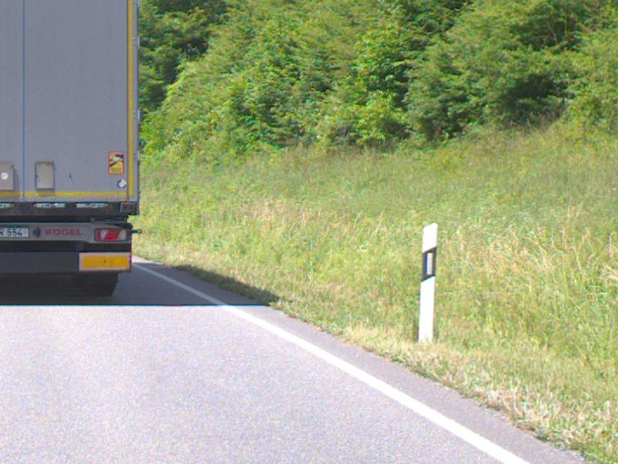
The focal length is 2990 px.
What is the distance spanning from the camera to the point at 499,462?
15.6m

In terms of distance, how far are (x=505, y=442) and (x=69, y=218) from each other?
62.0ft

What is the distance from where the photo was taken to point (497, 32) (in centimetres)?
6457

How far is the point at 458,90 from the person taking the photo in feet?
214

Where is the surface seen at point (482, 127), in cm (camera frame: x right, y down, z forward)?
(375, -224, 6500)

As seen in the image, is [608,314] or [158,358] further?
[608,314]

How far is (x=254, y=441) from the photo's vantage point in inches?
655

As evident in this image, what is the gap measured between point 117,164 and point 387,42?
37.3m

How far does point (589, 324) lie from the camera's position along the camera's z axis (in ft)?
88.4

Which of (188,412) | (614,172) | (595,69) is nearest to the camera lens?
(188,412)

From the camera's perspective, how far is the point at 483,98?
64440 millimetres

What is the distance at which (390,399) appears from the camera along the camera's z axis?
64.9 feet

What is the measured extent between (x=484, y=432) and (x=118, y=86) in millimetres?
14956

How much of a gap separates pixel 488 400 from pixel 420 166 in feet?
141

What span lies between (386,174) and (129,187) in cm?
3086

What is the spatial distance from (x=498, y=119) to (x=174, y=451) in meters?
48.5

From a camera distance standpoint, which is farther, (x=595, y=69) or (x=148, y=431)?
(x=595, y=69)

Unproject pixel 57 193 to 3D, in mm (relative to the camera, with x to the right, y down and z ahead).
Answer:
(-2681, -413, 31821)

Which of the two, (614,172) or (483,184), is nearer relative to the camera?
(614,172)

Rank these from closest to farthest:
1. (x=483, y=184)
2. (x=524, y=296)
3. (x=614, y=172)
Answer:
(x=524, y=296), (x=614, y=172), (x=483, y=184)

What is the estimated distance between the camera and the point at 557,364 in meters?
23.4

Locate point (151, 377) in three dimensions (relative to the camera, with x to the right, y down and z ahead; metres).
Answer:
(-1.14, 1.04, 21.62)

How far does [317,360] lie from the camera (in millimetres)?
23854
